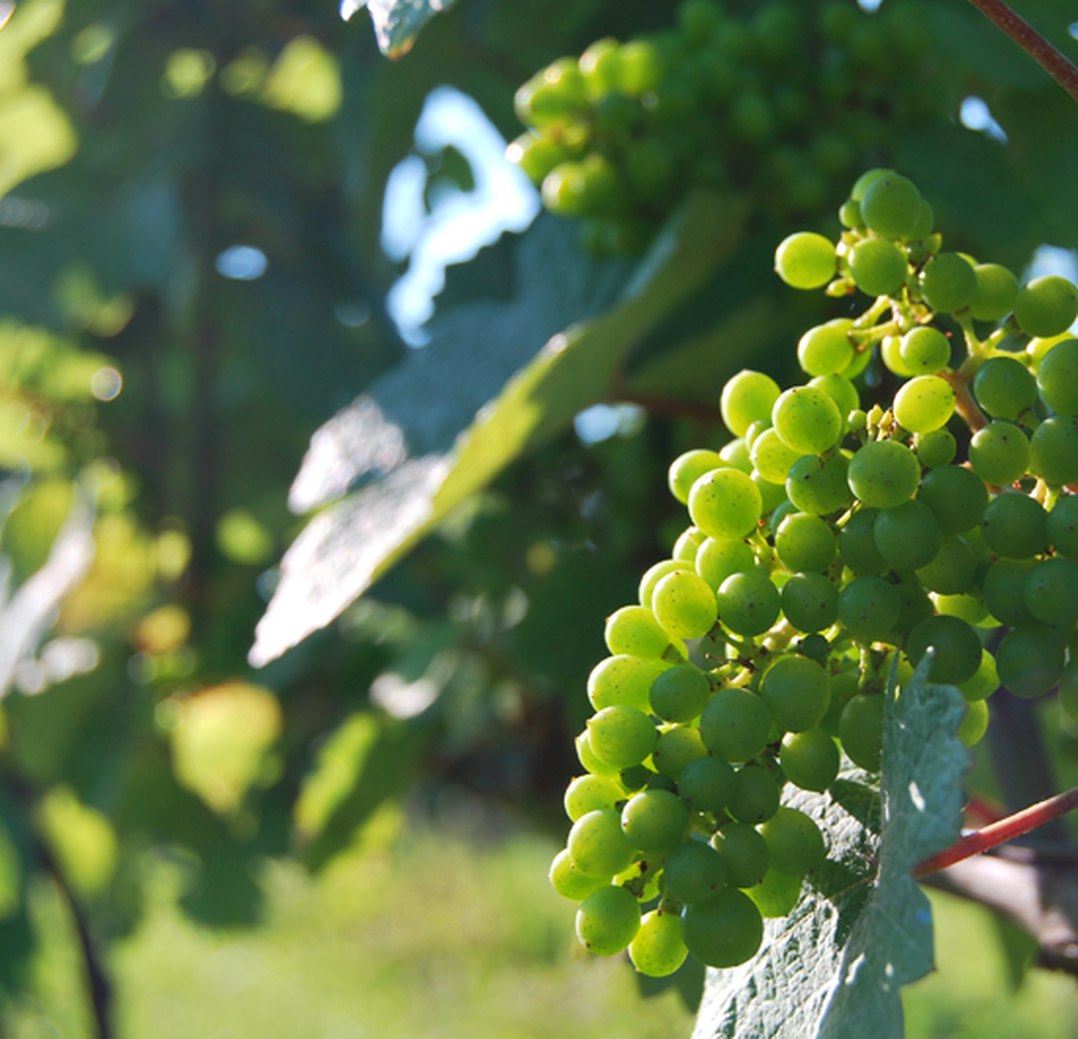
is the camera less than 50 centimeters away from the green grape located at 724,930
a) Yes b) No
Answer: a) Yes
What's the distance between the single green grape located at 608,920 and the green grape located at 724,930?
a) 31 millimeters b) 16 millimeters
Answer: b) 16 millimeters
